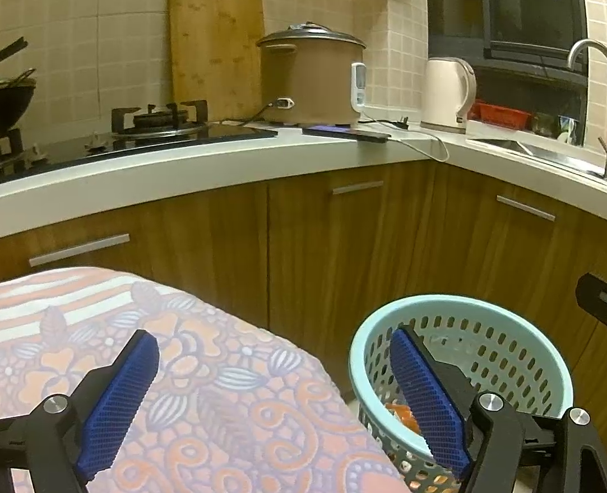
Camera-to-point (115, 321) range? A rough figure will do. -> 11in
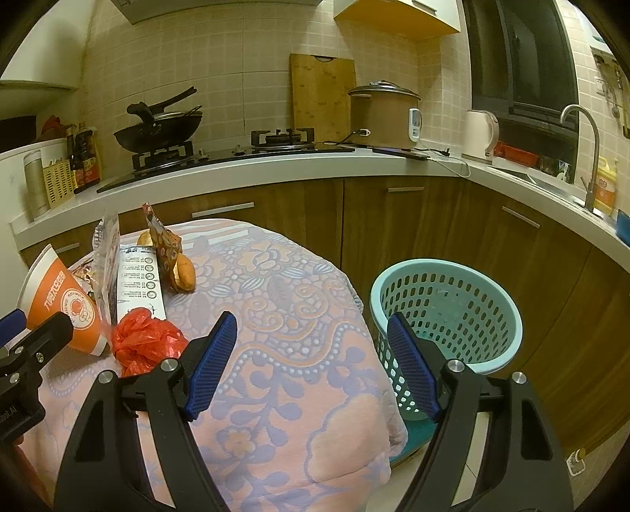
Camera-to-point (299, 260) range? A rough figure will do. -> 14in
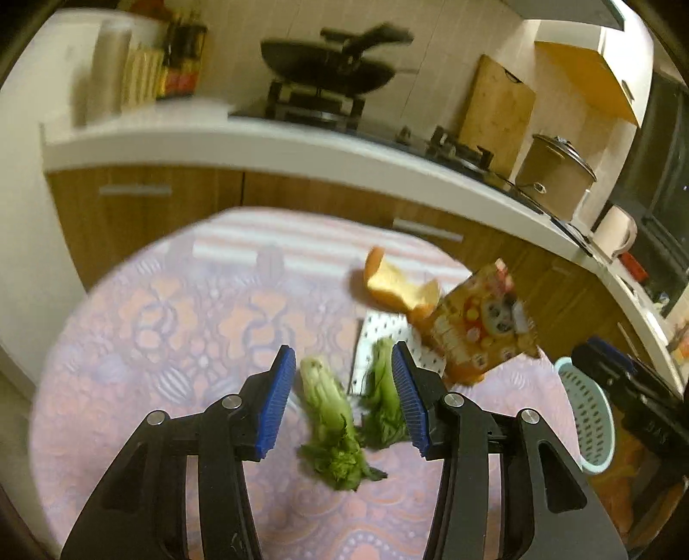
Camera-to-point (303, 280) range? A rough figure will do. -> 10in
